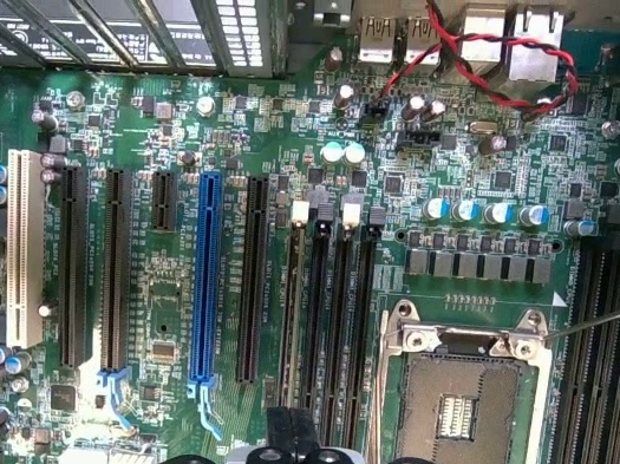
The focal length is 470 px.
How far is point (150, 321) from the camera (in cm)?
21.2
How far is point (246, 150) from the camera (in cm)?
20.1
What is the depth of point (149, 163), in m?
0.204
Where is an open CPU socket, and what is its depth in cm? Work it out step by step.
Position in the image: (458, 402)
Endpoints: (379, 393), (545, 405)
Span in pixels = √((545 - 379)² + (405 - 393)²) = 166 px
Actual span ≈ 7.4 cm
Distance = focal length · actual span / span in pixels = 470 · 7.4 / 166 = 21.0 cm
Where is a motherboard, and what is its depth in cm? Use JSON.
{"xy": [157, 308], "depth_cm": 21.1}
